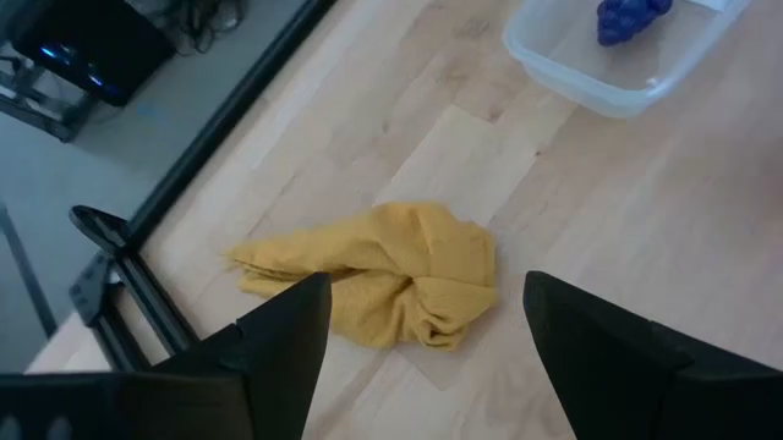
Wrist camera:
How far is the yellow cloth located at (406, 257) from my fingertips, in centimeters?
Roughly 14.5cm.

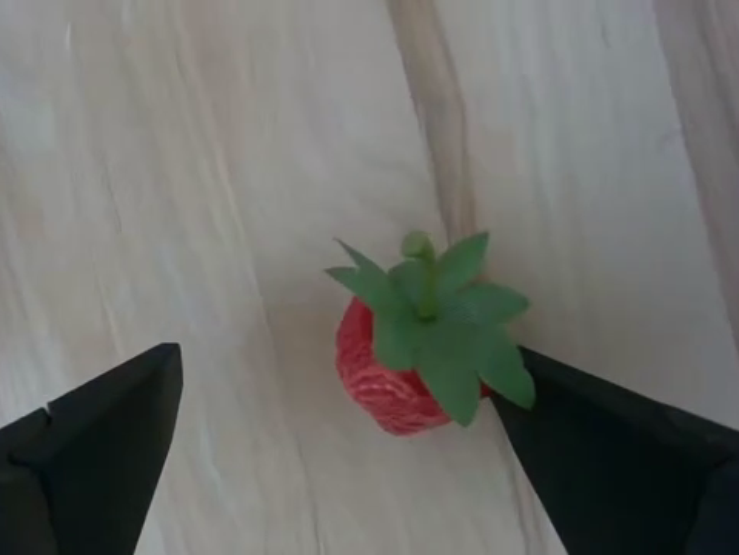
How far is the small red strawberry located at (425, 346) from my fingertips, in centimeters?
Roughly 3.3cm.

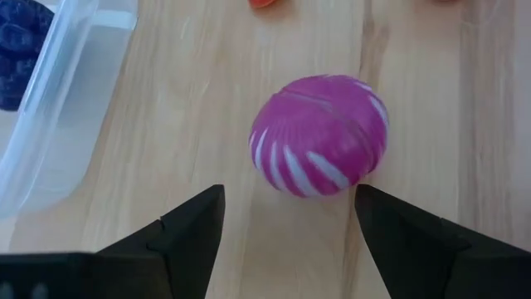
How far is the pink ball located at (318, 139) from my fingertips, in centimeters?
Roughly 3.1cm.

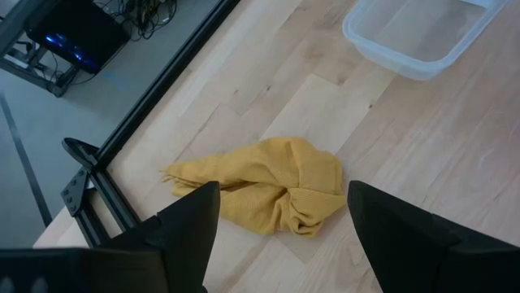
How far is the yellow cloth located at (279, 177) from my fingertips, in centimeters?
Roughly 14.7cm.

